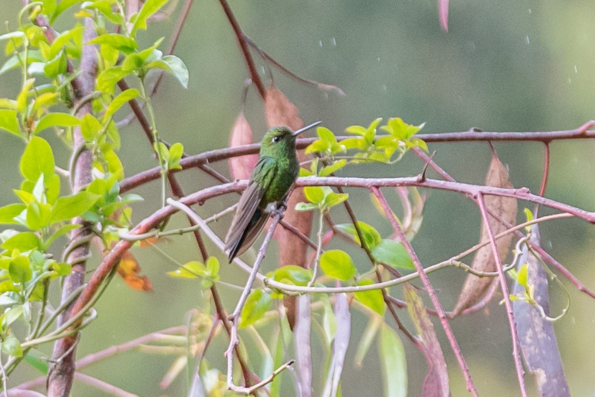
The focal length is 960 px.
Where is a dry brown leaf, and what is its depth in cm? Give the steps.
Position in the image: (296, 219)
Endpoints: (275, 87), (291, 328)
Span in pixels = sqrt((291 - 275)^2 + (328 - 87)^2) = 242 px
Physical span: about 15.8 cm
Distance = focal length * physical span / span in pixels = 960 * 15.8 / 242 = 62.7 cm
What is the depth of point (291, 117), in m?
0.67
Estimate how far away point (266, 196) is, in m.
0.56
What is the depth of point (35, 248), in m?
0.48
